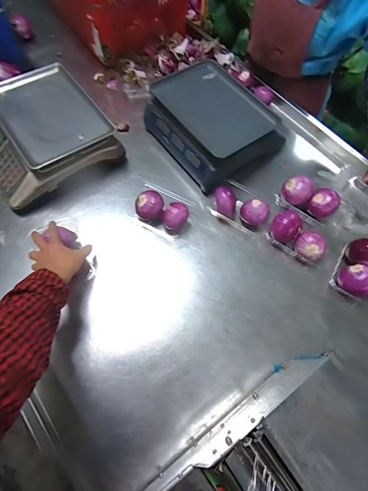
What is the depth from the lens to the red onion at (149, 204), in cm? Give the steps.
Edges: (150, 189), (150, 223)
Actual size across the line of sight ≈ 9.2 cm
Size in pixels = 223 − 189 = 34 px
Focal length ≈ 270 px
Distance from the camera = focal length × actual size / size in pixels = 270 × 9.2 / 34 = 73.1 cm
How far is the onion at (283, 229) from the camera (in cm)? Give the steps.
Edges: (295, 212), (275, 240)
Actual size across the line of sight ≈ 9.2 cm
Size in pixels = √((295 − 275)² + (240 − 212)²) = 34 px
Distance from the camera = focal length × actual size / size in pixels = 270 × 9.2 / 34 = 73.1 cm
